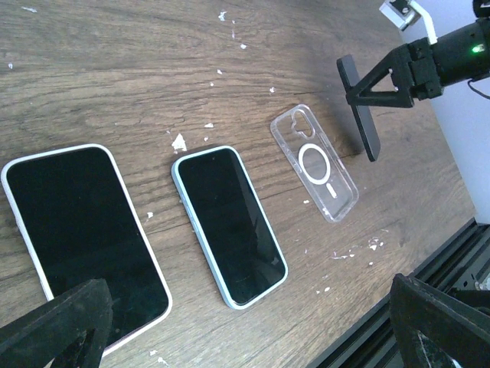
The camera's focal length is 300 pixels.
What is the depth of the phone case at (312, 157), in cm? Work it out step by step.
True size ≈ 15.5 cm
Edges: (285, 113), (347, 212)
Size in pixels = √((347 - 285)² + (212 - 113)²) = 117 px
Distance = focal length · true size / size in pixels = 300 · 15.5 / 117 = 39.7 cm
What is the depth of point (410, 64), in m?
0.327
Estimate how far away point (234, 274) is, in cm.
27.7
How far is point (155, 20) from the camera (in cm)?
32.3
